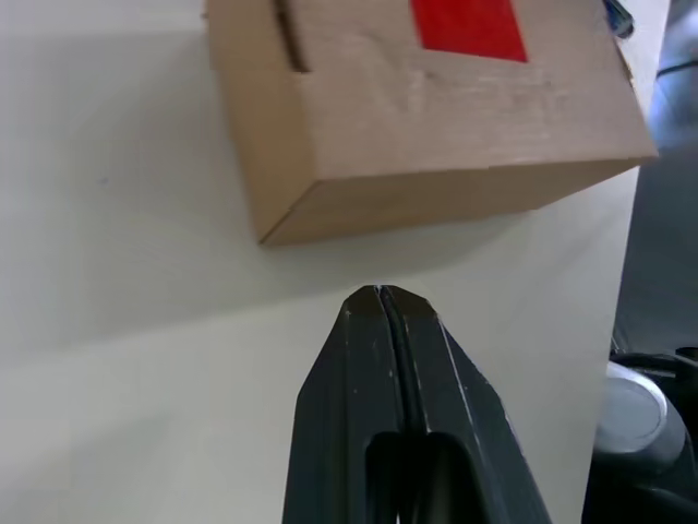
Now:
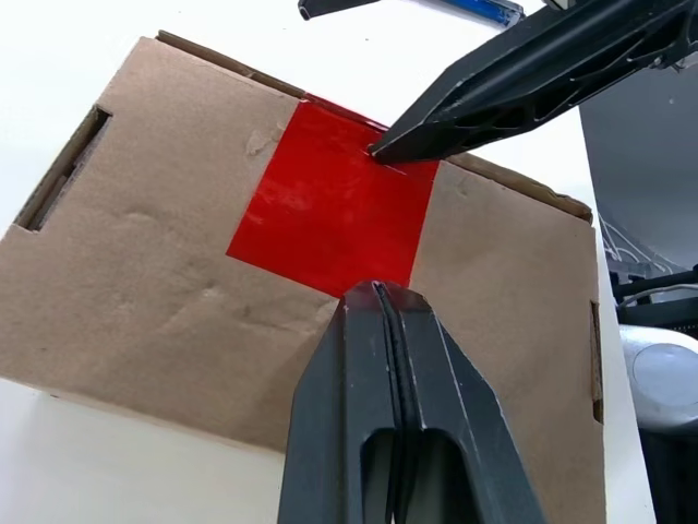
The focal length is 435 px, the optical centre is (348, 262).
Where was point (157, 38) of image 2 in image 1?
out of view
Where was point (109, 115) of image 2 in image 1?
out of view
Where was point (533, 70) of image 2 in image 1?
out of view
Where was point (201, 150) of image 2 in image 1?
out of view
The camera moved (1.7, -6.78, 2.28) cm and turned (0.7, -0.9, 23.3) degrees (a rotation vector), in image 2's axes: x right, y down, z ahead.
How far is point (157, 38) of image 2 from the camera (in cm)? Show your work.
Same point in image 1: out of view, so can't triangulate
Depth ≈ 12.0 cm
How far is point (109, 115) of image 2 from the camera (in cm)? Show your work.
Same point in image 1: out of view, so can't triangulate
Depth ≈ 10.8 cm
